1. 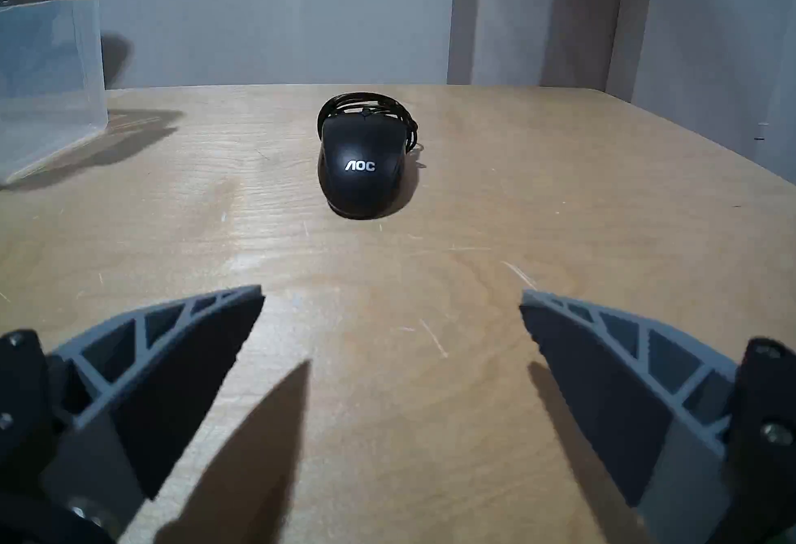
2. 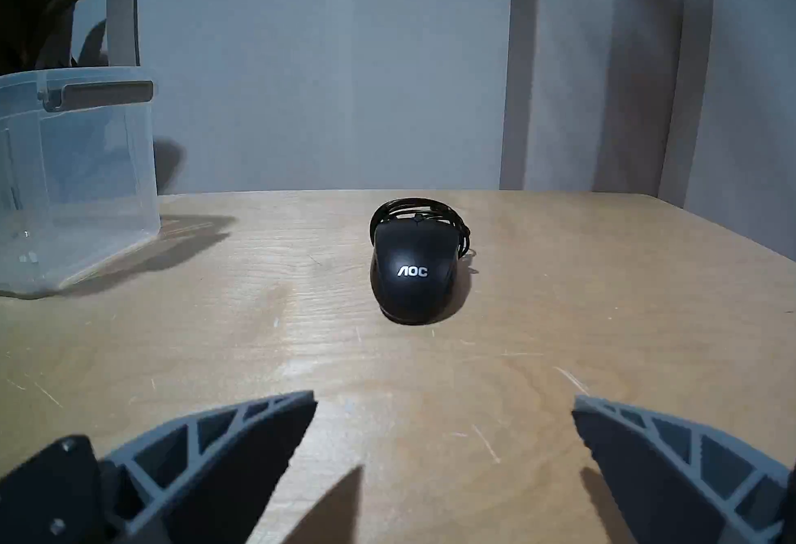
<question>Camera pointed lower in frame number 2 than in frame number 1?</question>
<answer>No</answer>
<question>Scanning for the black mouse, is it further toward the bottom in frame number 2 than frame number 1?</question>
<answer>Yes</answer>
